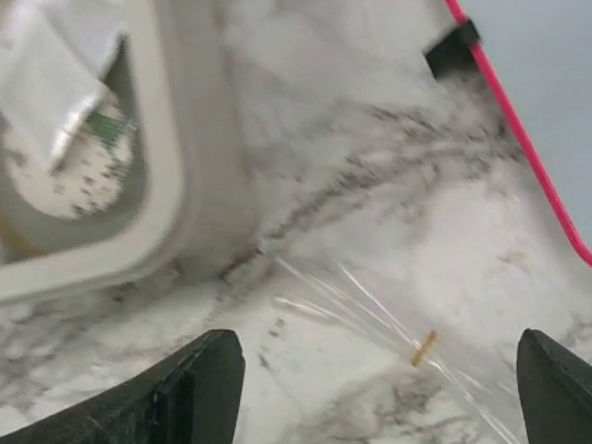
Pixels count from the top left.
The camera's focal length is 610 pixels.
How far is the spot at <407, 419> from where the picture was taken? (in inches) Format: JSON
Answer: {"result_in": 12.4}
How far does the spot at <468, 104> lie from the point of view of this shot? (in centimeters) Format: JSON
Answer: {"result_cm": 32.6}
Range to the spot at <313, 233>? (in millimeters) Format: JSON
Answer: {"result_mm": 342}
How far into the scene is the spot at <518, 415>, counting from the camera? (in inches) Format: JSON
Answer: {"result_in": 11.8}
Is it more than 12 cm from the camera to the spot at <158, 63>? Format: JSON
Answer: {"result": true}
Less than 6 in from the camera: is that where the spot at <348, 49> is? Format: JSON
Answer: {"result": false}
